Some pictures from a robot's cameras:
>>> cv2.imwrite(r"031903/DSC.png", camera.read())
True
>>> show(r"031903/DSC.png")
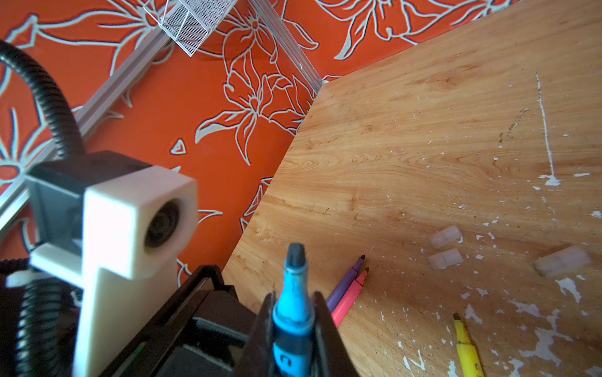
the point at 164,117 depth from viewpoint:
524 mm
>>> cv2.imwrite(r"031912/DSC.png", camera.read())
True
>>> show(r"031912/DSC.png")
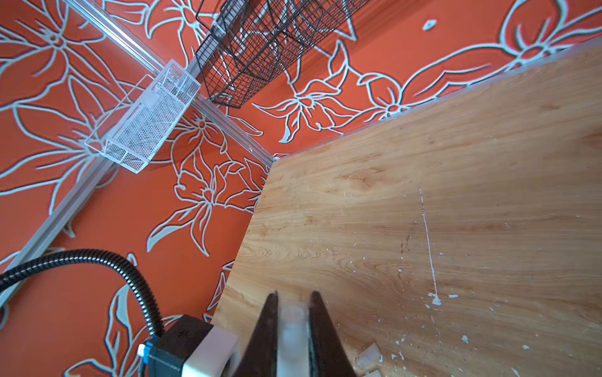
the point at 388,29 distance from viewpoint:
402 mm
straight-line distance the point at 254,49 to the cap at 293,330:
551 mm
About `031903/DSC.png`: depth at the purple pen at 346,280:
318 mm
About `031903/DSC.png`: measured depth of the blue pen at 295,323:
70 mm
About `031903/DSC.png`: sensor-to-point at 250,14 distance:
652 mm
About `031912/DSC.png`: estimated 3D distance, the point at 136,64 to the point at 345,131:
643 mm
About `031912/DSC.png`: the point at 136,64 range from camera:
619 mm
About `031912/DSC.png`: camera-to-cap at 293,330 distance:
84 mm
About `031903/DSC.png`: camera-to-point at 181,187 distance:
83 mm
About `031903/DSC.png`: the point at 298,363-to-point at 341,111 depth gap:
533 mm
